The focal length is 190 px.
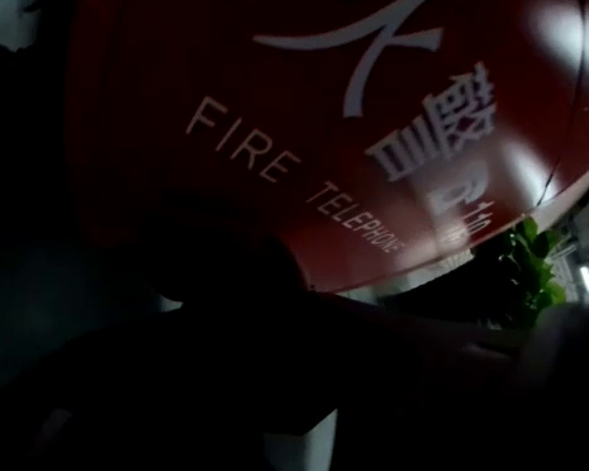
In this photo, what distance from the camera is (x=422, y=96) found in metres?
0.05

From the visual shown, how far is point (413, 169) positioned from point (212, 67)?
96 millimetres

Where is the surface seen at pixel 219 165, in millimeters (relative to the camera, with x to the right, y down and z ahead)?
(-31, -29, 72)

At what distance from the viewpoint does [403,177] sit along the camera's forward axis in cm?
8.8

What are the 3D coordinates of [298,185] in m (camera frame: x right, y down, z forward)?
(0.002, -0.023, 0.087)

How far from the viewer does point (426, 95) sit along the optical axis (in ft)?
0.16

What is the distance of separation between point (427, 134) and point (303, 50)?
0.203ft

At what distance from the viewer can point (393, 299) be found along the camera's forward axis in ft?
2.25

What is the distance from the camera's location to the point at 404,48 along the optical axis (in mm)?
36

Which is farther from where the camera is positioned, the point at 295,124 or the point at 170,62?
the point at 295,124

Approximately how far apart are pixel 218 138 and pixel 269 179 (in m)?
0.03

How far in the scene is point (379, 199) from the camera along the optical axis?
4.05 inches

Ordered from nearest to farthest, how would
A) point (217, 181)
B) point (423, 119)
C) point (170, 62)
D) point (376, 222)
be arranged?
point (170, 62) → point (423, 119) → point (217, 181) → point (376, 222)

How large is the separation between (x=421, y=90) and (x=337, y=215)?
0.08m

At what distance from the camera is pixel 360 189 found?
0.09m

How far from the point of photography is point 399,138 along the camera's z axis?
6.7 cm

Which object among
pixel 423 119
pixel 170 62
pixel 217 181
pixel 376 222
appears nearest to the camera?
pixel 170 62

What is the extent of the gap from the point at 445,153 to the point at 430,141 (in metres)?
0.01

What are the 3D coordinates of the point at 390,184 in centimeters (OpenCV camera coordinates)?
(5.1, -2.5, 9.2)

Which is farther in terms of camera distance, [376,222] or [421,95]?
[376,222]

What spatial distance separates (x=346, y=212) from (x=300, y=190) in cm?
3.5

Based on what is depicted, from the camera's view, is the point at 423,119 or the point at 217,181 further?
the point at 217,181

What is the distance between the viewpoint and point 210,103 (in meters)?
0.05
